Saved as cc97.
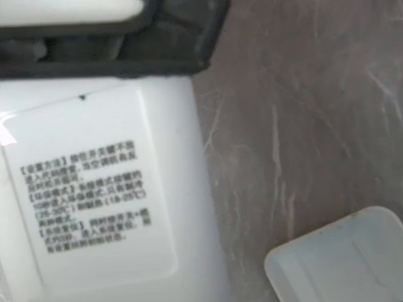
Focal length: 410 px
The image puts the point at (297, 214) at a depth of 8.3 in.
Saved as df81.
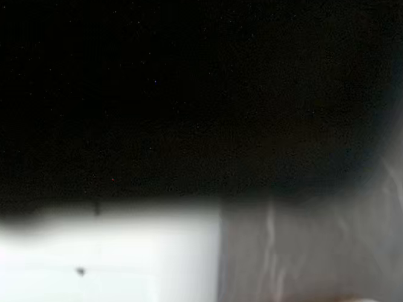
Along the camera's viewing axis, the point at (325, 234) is 7.8 in out.
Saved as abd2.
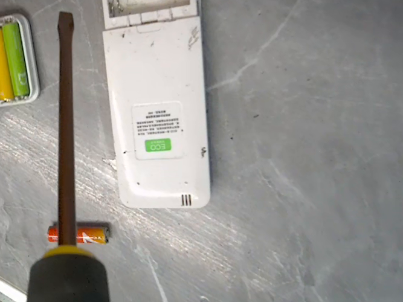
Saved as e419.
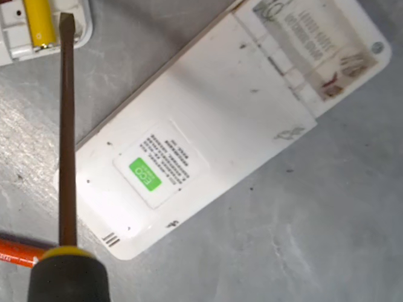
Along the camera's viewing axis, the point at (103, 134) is 6.8 in out.
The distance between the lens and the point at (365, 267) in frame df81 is 7.8 in.
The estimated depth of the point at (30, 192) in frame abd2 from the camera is 10.6 in.
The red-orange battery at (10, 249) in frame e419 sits 7.7 in from the camera.
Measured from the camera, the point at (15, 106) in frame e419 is 7.1 in away.
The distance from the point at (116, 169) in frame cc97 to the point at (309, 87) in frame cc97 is 6.0 in.
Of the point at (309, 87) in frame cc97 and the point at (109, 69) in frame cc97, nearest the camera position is the point at (109, 69) in frame cc97.
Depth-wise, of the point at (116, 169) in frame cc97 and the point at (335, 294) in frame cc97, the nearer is the point at (116, 169) in frame cc97.
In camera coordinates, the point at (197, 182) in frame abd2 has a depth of 9.8 in.
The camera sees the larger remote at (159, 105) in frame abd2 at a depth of 9.3 in.
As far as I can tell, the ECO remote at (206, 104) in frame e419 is 6.9 in from the camera.
